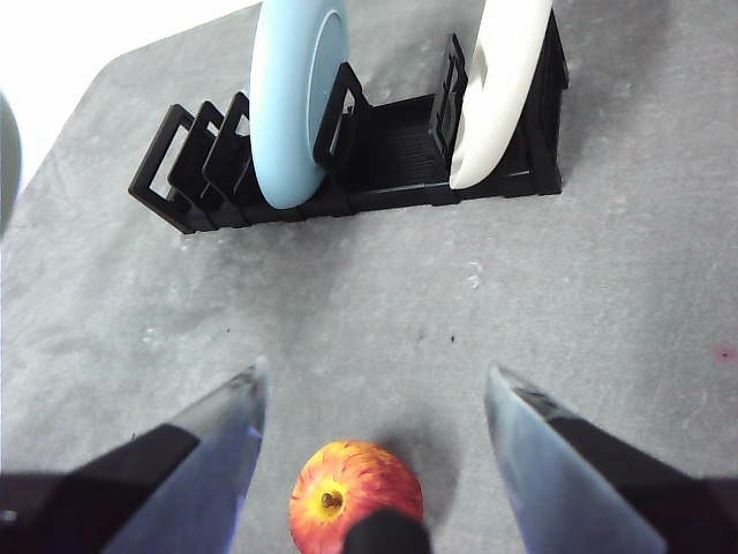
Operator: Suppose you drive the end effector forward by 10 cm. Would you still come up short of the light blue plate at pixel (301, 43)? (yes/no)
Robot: yes
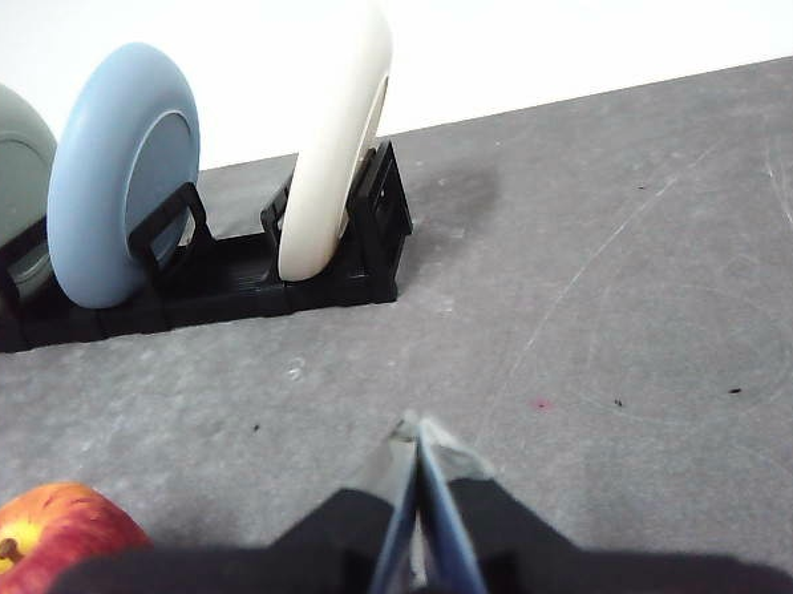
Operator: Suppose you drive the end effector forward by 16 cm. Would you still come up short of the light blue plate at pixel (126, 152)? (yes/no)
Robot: yes
